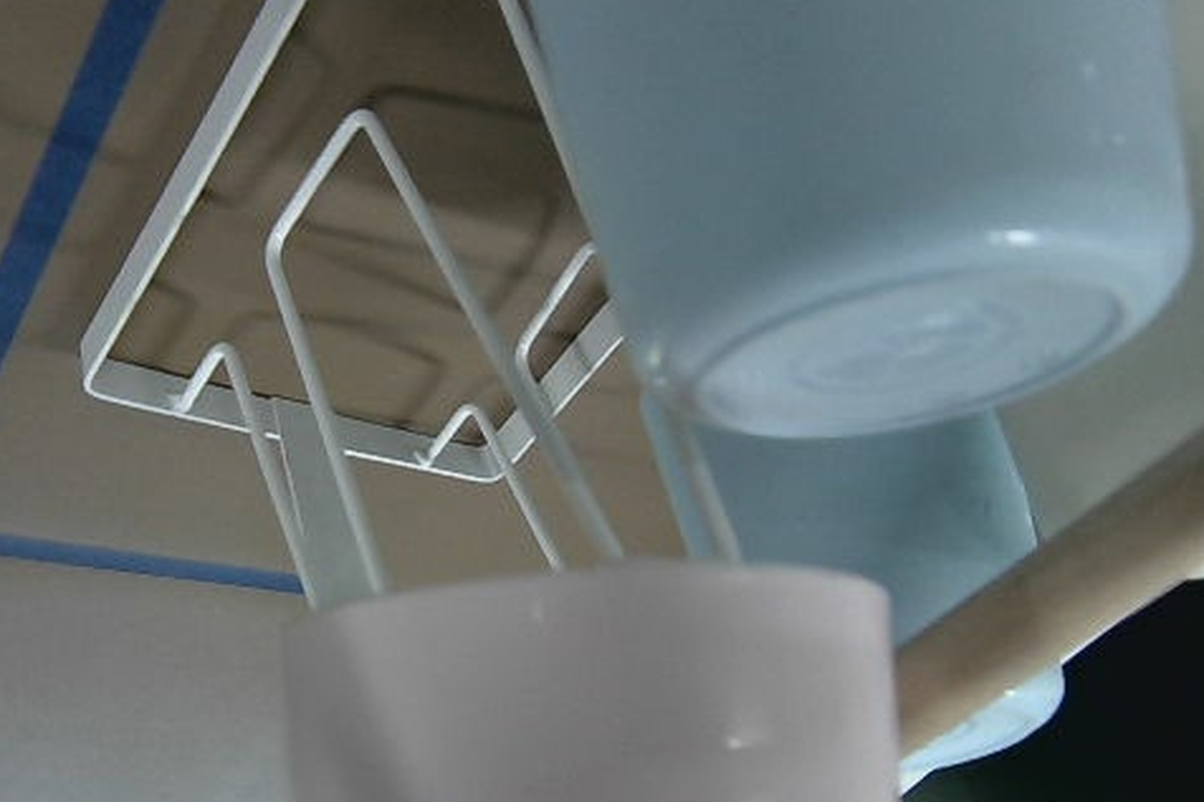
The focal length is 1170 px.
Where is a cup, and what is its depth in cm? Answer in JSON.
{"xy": [866, 97], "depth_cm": 10.3}
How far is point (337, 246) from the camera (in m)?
0.29
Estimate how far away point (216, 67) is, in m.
0.25
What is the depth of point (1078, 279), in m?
0.11
